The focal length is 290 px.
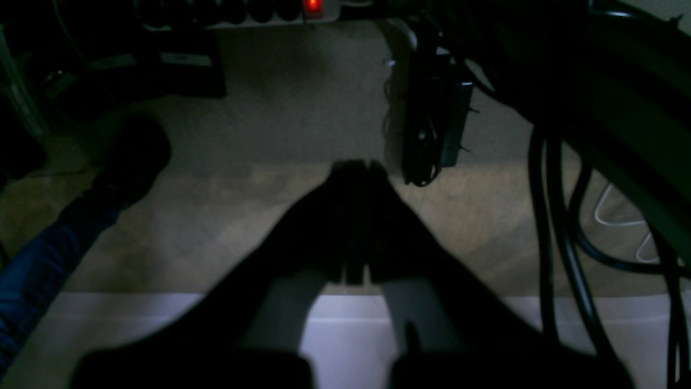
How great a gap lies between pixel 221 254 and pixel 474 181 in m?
0.825

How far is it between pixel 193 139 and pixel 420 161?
0.551 metres

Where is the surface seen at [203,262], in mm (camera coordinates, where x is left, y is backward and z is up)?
(505, -1008, -226)

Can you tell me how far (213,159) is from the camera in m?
0.744

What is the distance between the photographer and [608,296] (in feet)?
3.843

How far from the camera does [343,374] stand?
101.0 cm

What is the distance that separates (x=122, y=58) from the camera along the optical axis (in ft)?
1.725

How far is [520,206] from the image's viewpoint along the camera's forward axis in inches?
34.23

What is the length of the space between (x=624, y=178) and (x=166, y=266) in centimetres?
120.7

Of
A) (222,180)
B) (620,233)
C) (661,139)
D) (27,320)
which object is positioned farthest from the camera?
(620,233)

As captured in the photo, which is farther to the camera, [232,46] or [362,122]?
[362,122]

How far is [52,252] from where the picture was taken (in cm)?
56.9

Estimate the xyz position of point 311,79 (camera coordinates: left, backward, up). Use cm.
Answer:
(8.0, -60.8, 24.5)

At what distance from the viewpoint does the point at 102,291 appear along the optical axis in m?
1.160

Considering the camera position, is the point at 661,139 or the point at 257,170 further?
the point at 257,170

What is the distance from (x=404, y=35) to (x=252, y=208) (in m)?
0.596

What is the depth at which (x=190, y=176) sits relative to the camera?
0.778 metres
